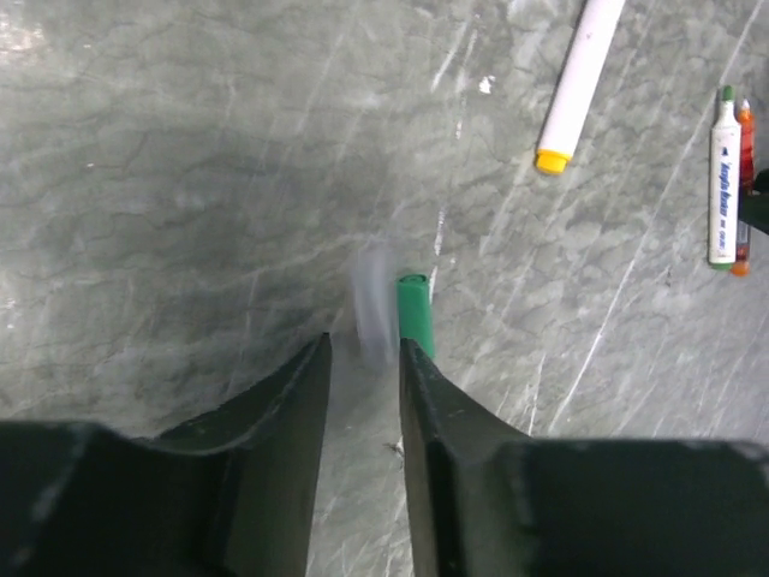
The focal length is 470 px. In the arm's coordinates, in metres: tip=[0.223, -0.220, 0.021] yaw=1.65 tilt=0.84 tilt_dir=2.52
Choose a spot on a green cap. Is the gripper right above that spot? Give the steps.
Green cap: at (415, 313)
Spot straight below the gripper: (347, 337)
Gap right in the image ≈ 0.023 m
Gap up in the image ≈ 0.007 m
Image right, in the arm's axes = (cos(yaw), sin(yaw)) = (cos(1.65), sin(1.65)) = (-0.079, 0.997)
Image up, in the arm's axes = (-sin(yaw), cos(yaw)) = (-0.997, -0.079)
Move = gap right × image right + gap up × image up = 0.023 × (-0.079, 0.997) + 0.007 × (-0.997, -0.079) = (-0.009, 0.022) m
Target = tip + move = (0.223, -0.220) + (-0.009, 0.022) = (0.214, -0.198) m
Distance to move = √((-0.009)² + 0.022²) = 0.024 m
Lined up (within 0.02 m)? 0.024 ≥ 0.02, so no
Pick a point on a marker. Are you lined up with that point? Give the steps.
Marker: at (725, 135)
Spot straight below the gripper: (347, 337)
Gap right in the image ≈ 0.226 m
Gap up in the image ≈ 0.073 m
Image right, in the arm's axes = (cos(yaw), sin(yaw)) = (cos(1.65), sin(1.65)) = (-0.079, 0.997)
Image up, in the arm's axes = (-sin(yaw), cos(yaw)) = (-0.997, -0.079)
Move = gap right × image right + gap up × image up = 0.226 × (-0.079, 0.997) + 0.073 × (-0.997, -0.079) = (-0.091, 0.220) m
Target = tip + move = (0.223, -0.220) + (-0.091, 0.220) = (0.132, 0.000) m
Distance to move = √((-0.091)² + 0.220²) = 0.238 m
Lined up (within 0.02 m)? 0.238 ≥ 0.02, so no
